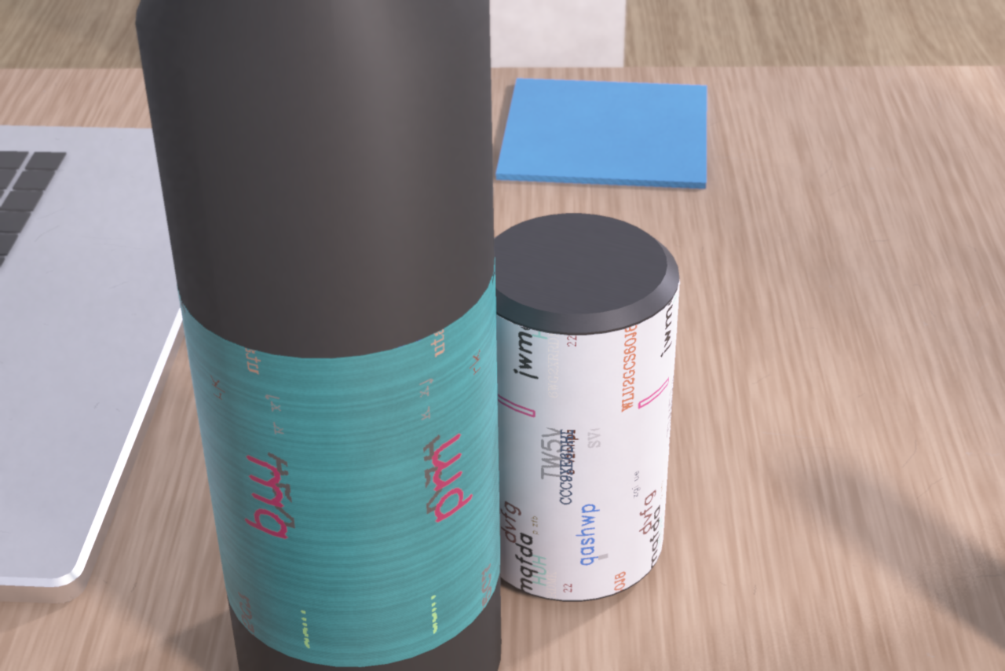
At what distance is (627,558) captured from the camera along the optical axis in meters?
0.539

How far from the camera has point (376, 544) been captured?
0.445 metres

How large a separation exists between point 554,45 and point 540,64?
3.4 cm

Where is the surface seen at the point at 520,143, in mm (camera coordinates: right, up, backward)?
(9, 97, -803)

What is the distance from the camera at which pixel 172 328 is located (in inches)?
26.11

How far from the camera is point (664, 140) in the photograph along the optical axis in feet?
2.638

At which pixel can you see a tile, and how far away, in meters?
(606, 133), 0.810 meters

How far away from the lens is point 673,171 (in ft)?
2.554

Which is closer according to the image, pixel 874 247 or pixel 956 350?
pixel 956 350

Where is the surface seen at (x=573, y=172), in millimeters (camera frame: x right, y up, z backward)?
(35, 80, -779)

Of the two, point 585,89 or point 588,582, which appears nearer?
point 588,582

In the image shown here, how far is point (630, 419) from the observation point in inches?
19.75

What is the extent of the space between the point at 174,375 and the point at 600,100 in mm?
298

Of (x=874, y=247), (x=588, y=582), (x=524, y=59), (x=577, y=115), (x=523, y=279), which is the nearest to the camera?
(x=523, y=279)

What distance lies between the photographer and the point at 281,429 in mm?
422

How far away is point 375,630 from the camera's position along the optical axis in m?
0.465

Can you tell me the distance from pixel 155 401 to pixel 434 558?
217 mm

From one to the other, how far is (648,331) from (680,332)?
193 mm
